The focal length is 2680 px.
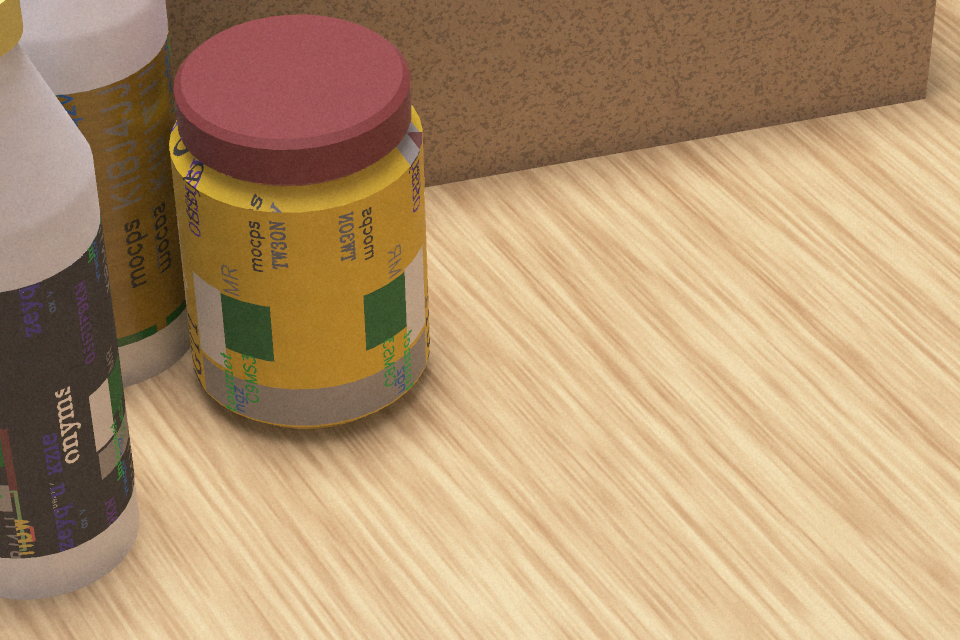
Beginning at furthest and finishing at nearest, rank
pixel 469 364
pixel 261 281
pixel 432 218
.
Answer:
1. pixel 432 218
2. pixel 469 364
3. pixel 261 281

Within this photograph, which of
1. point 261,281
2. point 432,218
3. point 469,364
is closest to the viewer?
point 261,281

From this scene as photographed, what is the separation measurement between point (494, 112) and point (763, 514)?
17.3 cm

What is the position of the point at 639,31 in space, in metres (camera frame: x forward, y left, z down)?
(0.822, -0.049, -0.088)

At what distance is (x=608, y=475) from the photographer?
0.73 meters

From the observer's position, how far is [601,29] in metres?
0.82

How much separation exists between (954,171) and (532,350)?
0.519ft

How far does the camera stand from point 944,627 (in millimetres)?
685

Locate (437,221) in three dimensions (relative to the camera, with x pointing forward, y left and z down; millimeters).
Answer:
(822, 13, -30)

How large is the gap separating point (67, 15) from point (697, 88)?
23.3cm

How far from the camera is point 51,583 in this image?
2.282 ft

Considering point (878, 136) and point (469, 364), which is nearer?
point (469, 364)

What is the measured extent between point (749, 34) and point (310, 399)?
0.20 meters

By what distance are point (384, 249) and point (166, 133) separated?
0.07 meters

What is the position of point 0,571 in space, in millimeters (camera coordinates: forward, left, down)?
(692, 124, 65)

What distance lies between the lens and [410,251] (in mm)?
725

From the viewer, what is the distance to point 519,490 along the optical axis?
72.8 centimetres

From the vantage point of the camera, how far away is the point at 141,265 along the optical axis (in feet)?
2.43

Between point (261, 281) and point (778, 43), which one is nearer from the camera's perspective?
point (261, 281)

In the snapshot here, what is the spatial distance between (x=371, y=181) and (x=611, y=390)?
4.13 inches

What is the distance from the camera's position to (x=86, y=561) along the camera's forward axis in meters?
0.70

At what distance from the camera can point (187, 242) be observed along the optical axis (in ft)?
2.37
